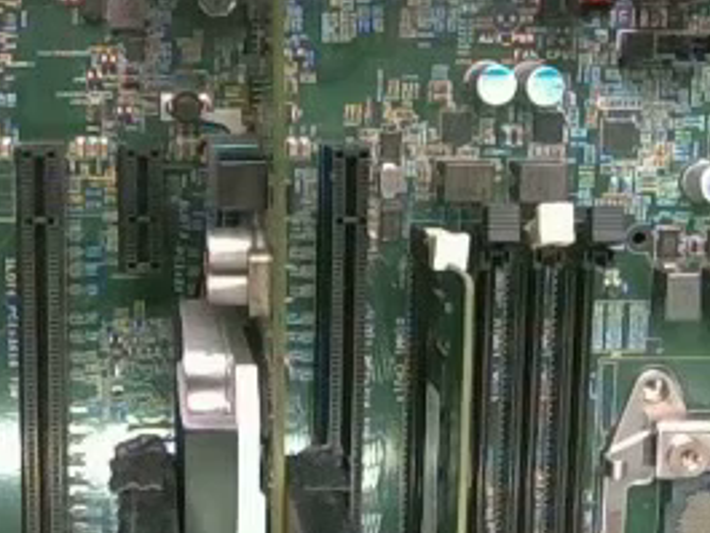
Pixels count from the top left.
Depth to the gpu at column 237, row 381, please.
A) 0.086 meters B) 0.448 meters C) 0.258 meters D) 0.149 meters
D)
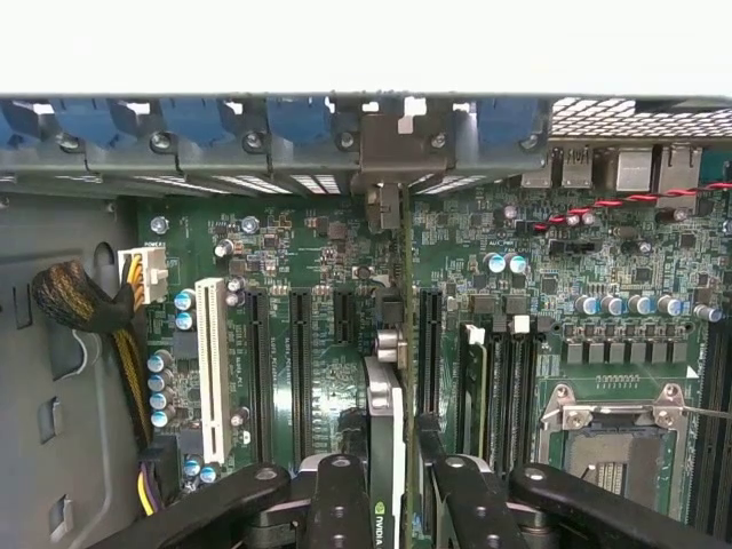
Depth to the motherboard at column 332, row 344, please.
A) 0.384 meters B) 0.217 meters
B)
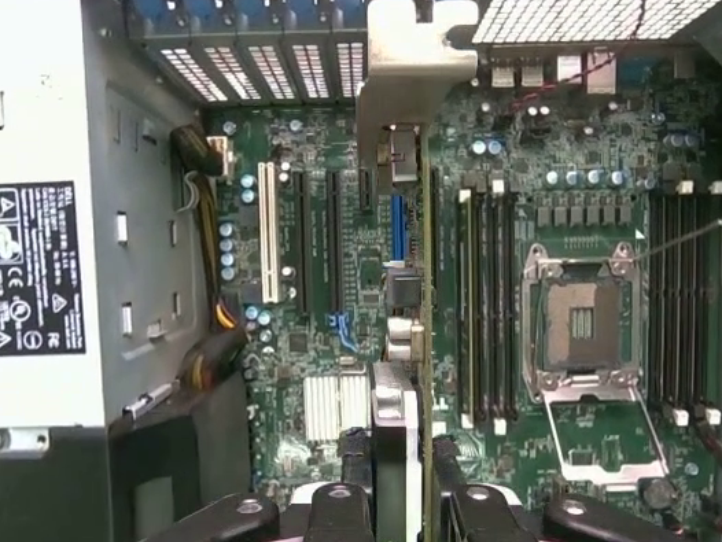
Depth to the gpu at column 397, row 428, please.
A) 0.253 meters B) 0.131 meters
B)
